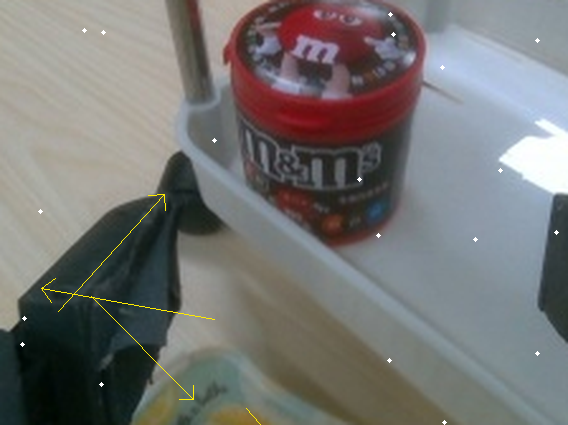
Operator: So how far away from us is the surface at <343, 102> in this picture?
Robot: From the lens, the surface at <343, 102> is about 16.7 cm away.
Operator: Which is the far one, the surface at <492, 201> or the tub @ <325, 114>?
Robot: Of the surface at <492, 201> and the tub @ <325, 114>, the one with the larger depth is the surface at <492, 201>.
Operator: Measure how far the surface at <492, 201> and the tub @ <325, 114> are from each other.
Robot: The tub @ <325, 114> lies at a distance from the surface at <492, 201> of about 11.2 cm.
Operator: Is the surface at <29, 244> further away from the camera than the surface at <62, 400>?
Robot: yep
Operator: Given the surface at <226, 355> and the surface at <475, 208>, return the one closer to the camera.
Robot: Comparing the surface at <226, 355> with the surface at <475, 208>, the nearer to the camera is the surface at <226, 355>.
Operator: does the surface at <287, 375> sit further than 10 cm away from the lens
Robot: yep
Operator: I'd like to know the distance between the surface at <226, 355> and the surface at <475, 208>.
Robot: From the surface at <226, 355> to the surface at <475, 208> it is 12.4 cm.
